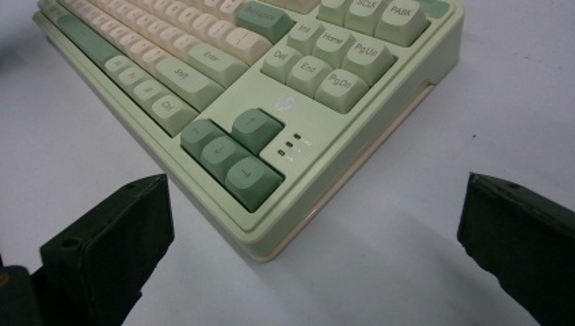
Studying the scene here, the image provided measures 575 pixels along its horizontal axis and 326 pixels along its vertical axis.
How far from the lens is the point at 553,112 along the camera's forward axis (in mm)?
131

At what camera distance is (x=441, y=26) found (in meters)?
0.14

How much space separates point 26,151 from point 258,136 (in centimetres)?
19.0

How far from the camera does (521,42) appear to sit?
158 millimetres

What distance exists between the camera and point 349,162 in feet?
0.42

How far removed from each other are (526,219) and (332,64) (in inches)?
3.89

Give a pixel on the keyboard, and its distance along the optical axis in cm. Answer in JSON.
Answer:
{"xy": [299, 75], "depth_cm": 13.4}

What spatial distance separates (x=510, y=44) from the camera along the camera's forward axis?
0.16 meters

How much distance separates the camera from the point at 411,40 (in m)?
0.14

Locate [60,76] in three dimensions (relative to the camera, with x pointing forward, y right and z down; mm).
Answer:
(255, -197, -76)

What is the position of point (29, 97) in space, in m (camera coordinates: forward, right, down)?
(0.249, -0.219, -0.057)

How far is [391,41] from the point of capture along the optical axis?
0.14 metres

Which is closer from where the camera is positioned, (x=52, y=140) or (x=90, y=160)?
(x=90, y=160)

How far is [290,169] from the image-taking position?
118 mm

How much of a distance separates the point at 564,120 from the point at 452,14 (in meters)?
0.07

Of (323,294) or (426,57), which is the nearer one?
(323,294)

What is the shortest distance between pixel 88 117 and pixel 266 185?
17.0 cm

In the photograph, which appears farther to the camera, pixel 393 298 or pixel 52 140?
pixel 52 140
